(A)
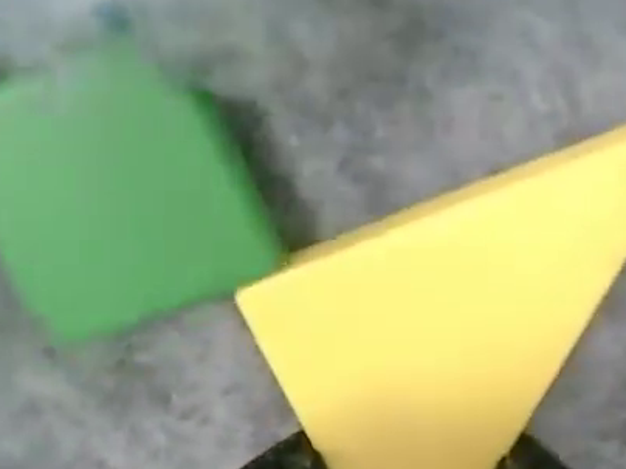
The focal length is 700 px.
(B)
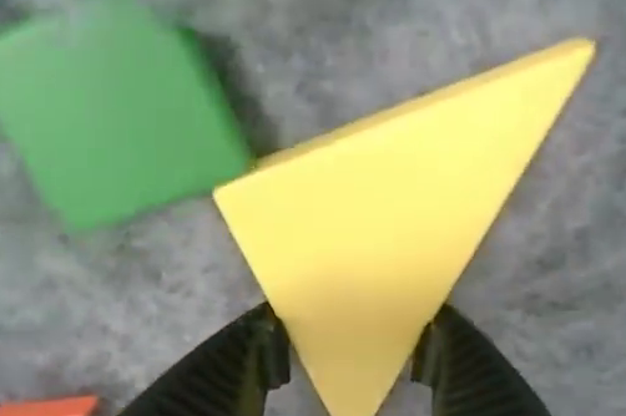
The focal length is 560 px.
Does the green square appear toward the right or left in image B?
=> left
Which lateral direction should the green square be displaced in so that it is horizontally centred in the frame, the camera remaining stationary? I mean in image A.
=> right
